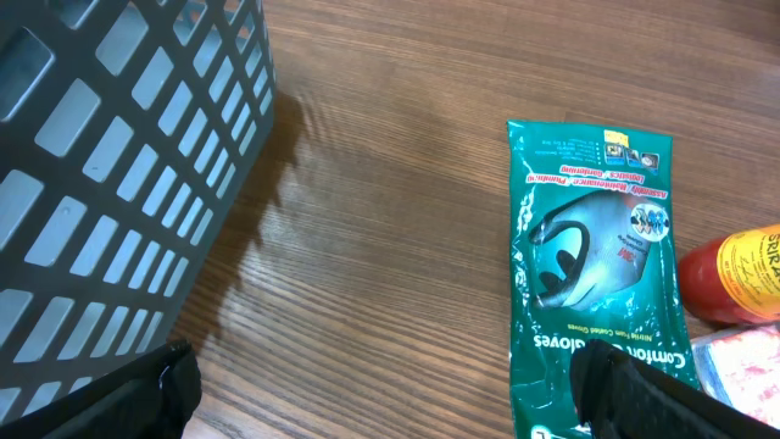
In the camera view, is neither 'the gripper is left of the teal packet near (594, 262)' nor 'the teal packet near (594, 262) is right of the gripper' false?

Yes.

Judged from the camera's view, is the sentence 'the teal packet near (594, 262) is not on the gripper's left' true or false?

True.

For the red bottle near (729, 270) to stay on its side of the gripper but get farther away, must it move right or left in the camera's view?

Right.

